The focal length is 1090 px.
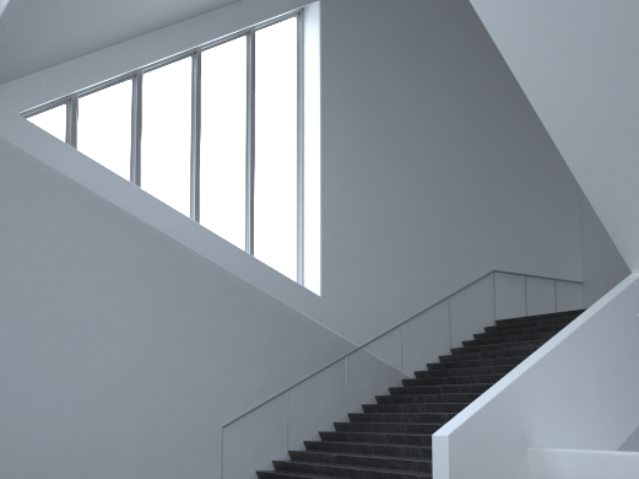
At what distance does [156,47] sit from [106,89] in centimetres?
113

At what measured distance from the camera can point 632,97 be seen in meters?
13.7

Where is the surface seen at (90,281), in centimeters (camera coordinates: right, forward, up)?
(-368, 1725, -68)

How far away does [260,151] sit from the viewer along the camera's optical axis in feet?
68.4

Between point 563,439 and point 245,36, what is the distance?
10126 mm

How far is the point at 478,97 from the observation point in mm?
24641

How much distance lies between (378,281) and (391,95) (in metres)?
3.94

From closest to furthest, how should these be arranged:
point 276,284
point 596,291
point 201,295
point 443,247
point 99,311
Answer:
1. point 99,311
2. point 201,295
3. point 276,284
4. point 443,247
5. point 596,291

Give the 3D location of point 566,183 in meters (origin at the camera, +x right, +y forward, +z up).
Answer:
(5.89, 26.54, 1.33)

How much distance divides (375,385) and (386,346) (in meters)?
0.82

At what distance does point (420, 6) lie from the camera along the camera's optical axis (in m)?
23.6

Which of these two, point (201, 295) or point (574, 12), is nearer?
point (574, 12)

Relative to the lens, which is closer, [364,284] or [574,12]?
[574,12]

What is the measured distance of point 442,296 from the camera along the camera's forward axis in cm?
2300

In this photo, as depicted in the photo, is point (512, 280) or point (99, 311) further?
point (512, 280)

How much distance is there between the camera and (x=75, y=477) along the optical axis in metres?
16.6

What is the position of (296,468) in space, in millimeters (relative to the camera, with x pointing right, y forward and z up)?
(-401, 18540, -3915)

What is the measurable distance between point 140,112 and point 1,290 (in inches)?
173

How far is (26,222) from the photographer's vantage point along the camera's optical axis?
54.5 ft

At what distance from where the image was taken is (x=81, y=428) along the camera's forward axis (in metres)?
16.8

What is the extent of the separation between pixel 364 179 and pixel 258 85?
2.86 meters

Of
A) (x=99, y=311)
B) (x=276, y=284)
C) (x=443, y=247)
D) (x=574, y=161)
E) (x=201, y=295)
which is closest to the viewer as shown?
(x=574, y=161)

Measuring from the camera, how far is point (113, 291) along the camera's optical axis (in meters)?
17.5
